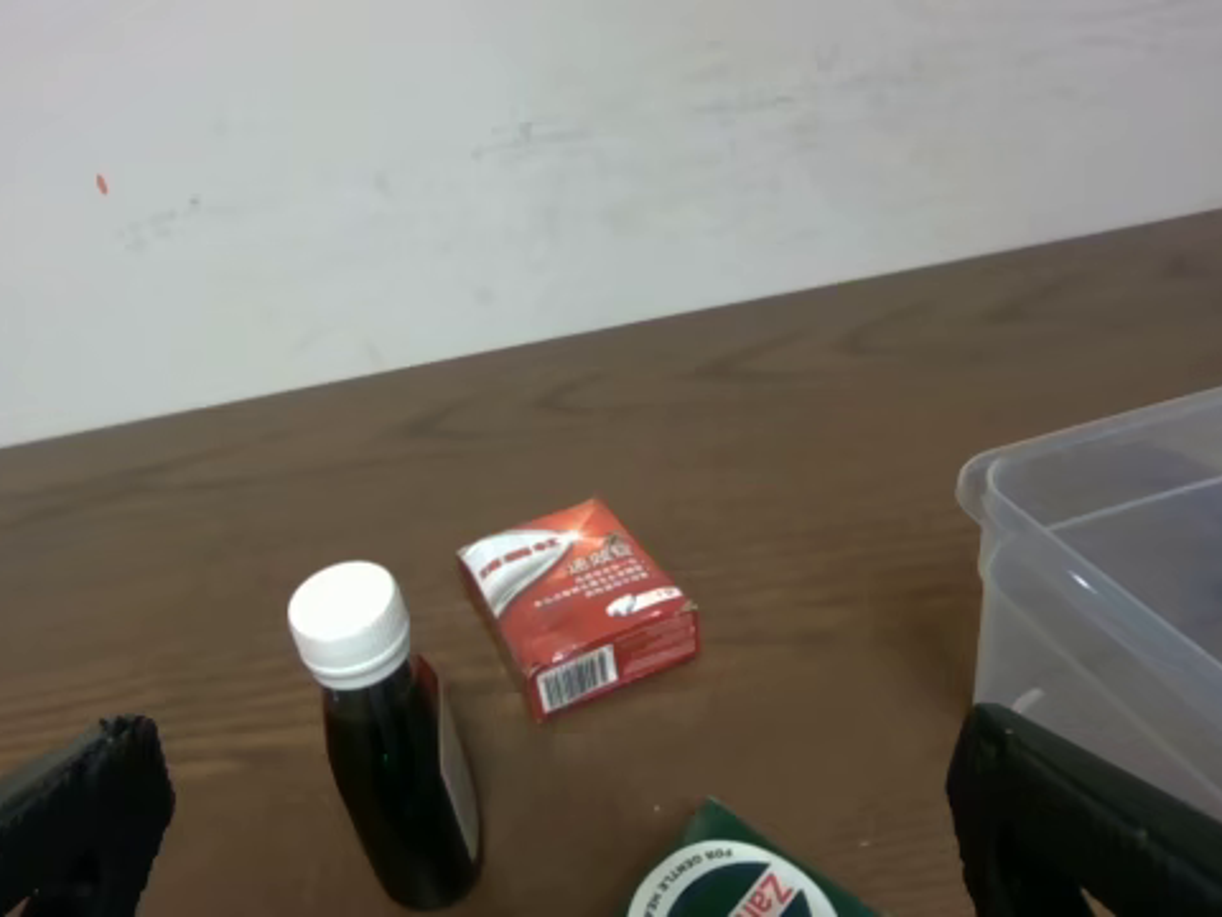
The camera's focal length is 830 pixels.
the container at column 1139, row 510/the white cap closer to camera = The white cap.
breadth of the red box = 0.067 m.
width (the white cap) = 0.030 m.
